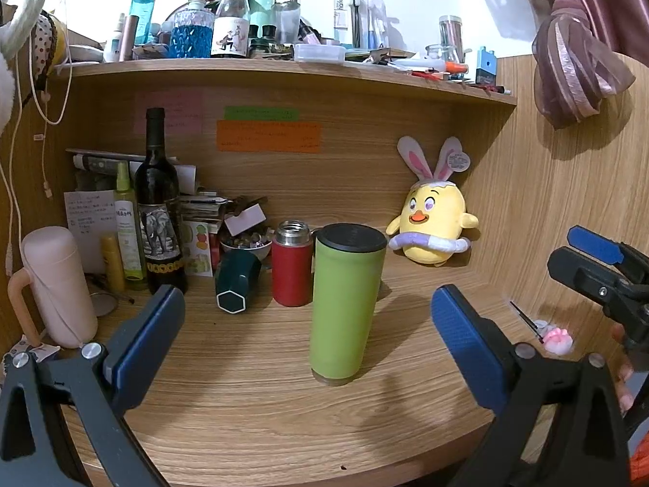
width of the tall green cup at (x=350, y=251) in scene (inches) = 2.3
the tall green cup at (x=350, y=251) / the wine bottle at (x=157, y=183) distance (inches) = 11.7
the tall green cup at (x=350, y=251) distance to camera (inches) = 9.6
